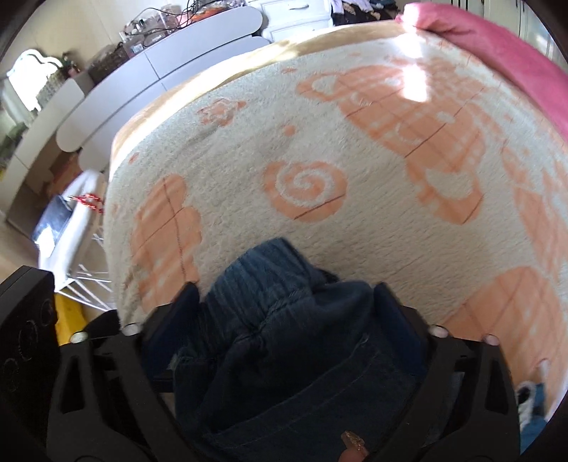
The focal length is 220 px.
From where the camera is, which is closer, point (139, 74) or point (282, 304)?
point (282, 304)

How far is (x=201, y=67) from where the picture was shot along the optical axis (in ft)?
2.59

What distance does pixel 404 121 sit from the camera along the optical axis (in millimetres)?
182

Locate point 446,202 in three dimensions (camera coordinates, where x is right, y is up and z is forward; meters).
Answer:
(0.129, 0.019, 0.137)

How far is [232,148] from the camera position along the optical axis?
207 millimetres

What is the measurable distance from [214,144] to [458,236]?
0.24 meters

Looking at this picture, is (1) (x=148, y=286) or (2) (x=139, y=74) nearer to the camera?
(1) (x=148, y=286)

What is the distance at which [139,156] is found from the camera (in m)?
0.25

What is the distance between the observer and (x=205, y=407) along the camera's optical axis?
7.0 centimetres

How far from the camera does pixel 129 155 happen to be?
0.26 meters

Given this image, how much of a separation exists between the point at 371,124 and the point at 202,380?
23.7 centimetres

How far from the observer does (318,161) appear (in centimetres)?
17.7

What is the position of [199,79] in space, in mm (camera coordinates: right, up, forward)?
(-171, 300, 348)

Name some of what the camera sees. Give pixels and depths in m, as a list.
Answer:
- jeans (284, 338): 0.078 m
- blanket (320, 160): 0.178 m

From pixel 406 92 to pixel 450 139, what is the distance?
3.62 inches

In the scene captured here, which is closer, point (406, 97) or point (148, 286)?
point (148, 286)

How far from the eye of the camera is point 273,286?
0.293 feet

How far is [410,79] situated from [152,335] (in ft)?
1.23
